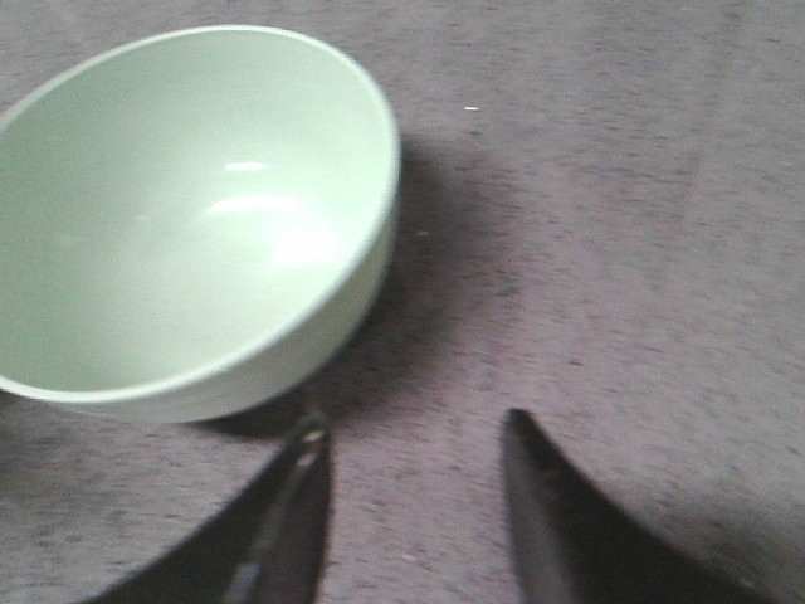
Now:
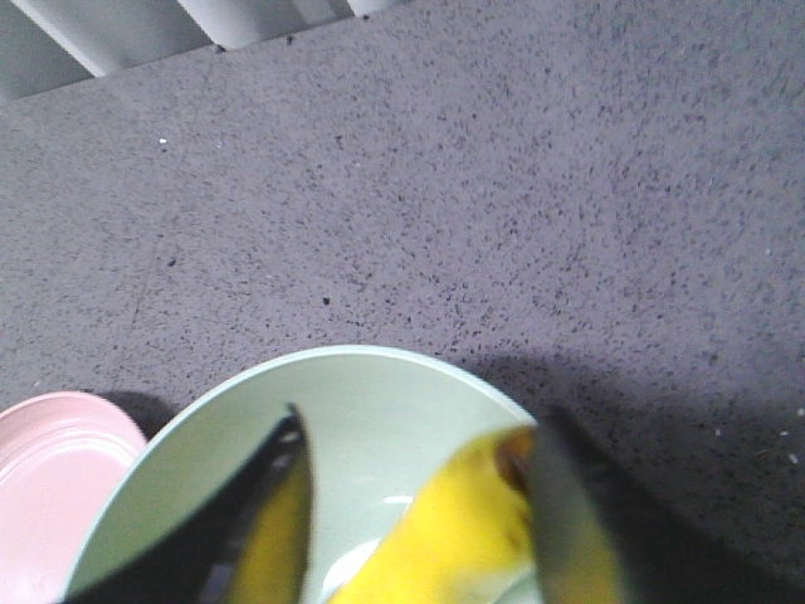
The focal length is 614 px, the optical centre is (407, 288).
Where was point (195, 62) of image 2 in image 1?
out of view
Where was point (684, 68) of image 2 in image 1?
out of view
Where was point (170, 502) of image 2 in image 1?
[62, 144]
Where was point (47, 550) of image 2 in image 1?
out of view
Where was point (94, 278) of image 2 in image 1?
out of view
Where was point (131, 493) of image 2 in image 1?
[34, 120]
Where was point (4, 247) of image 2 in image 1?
out of view
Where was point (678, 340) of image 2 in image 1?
[460, 126]
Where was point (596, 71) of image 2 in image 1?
out of view
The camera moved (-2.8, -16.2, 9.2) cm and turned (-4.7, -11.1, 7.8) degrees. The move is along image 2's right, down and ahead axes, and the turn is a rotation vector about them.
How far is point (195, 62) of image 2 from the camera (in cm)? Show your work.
In image 1: out of view, so can't triangulate
Depth by eye ≈ 52.1 cm
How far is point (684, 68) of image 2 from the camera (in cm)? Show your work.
In image 1: out of view, so can't triangulate
Depth by eye ≈ 33.0 cm
